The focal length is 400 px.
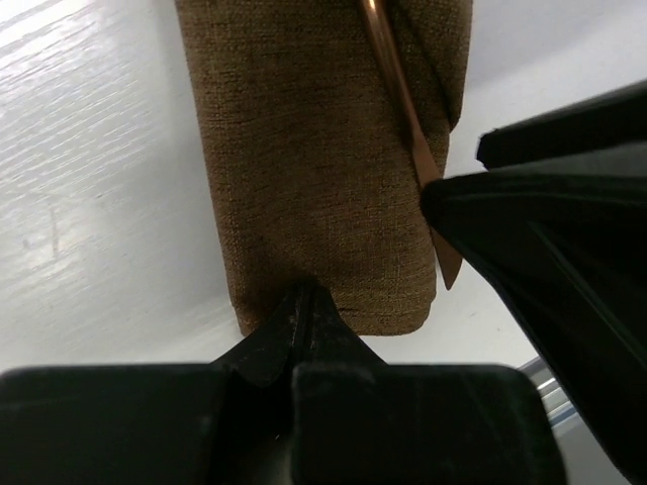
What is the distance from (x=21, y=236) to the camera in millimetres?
117

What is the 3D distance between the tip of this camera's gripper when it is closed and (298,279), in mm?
12

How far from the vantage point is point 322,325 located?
100 millimetres

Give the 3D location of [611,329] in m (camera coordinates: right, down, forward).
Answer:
(0.054, 0.016, 0.075)

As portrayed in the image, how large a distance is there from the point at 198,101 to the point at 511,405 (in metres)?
0.101

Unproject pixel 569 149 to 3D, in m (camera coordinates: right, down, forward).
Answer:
(0.059, -0.024, 0.095)

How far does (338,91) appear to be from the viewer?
11.5cm

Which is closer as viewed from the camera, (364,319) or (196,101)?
(196,101)

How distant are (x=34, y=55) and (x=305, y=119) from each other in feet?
0.227

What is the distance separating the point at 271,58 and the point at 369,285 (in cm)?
8.4

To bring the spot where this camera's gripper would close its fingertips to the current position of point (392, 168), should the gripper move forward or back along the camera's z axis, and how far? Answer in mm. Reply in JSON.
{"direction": "back", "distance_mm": 18}

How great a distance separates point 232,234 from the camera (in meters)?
0.122

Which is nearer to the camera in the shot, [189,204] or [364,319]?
[189,204]

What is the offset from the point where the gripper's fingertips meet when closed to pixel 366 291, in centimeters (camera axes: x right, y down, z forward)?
(2.1, 0.0, 0.0)

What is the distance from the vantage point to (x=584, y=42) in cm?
14.8

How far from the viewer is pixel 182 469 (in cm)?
2.9

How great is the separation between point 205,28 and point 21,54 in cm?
4.5

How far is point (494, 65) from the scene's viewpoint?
5.52 inches

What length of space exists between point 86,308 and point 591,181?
5.82 inches

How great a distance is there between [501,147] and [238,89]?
0.074m

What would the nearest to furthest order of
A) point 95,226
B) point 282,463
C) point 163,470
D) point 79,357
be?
1. point 163,470
2. point 282,463
3. point 95,226
4. point 79,357

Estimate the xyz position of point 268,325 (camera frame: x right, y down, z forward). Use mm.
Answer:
(-15, 20, 101)

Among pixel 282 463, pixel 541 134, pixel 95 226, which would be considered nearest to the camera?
pixel 282 463

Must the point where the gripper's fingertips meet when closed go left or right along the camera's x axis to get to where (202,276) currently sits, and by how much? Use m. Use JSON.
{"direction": "left", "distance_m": 0.039}

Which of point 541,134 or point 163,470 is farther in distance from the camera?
point 541,134

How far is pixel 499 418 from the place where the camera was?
31mm

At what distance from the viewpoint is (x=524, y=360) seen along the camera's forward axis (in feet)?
0.832
